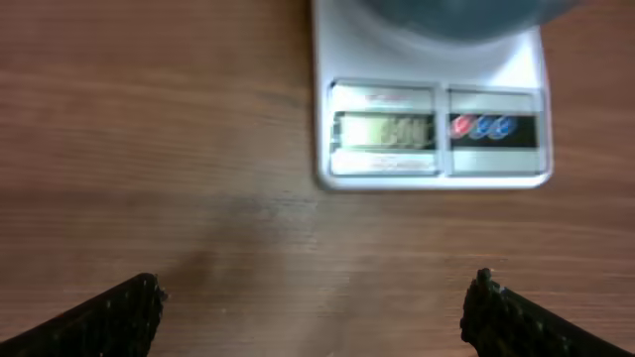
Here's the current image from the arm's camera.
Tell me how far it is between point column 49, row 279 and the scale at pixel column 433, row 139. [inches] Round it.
9 in
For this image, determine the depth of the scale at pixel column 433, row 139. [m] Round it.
0.20 m
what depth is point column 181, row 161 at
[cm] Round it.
19 cm
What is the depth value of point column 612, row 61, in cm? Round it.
26 cm
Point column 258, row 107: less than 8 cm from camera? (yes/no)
no
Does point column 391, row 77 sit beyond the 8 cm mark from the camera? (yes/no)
yes
